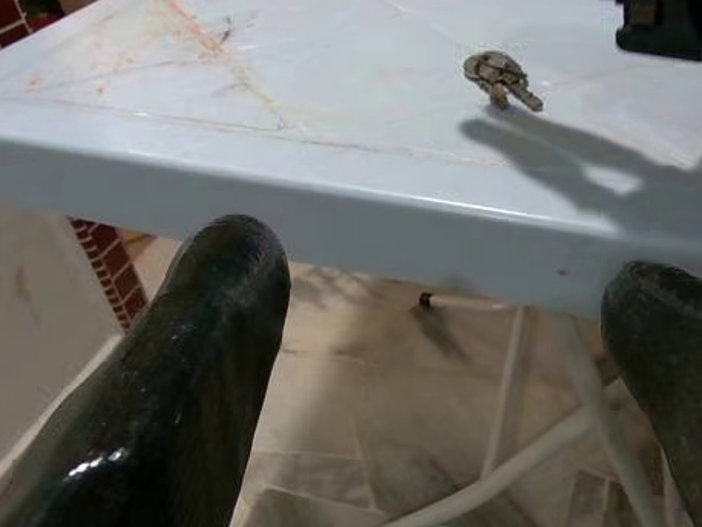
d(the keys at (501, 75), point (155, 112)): 0.161 m.
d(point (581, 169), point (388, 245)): 0.078 m.
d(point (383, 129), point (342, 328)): 0.869 m.
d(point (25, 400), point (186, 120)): 0.795 m.
